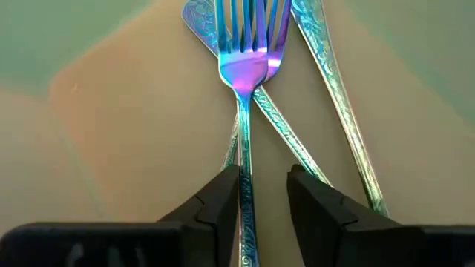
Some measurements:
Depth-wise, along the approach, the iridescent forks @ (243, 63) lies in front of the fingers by 0.7 in.
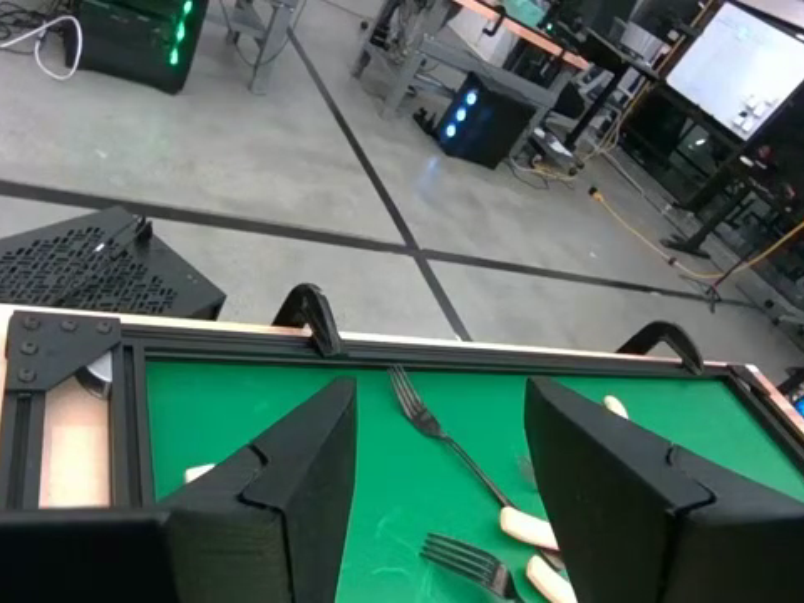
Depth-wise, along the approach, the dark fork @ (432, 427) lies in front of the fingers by 11.8 in.
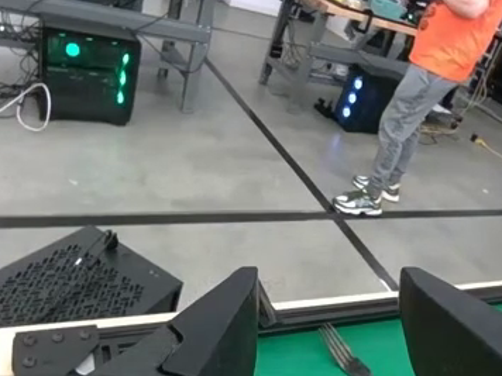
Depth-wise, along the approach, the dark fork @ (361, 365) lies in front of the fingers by 11.1 in.
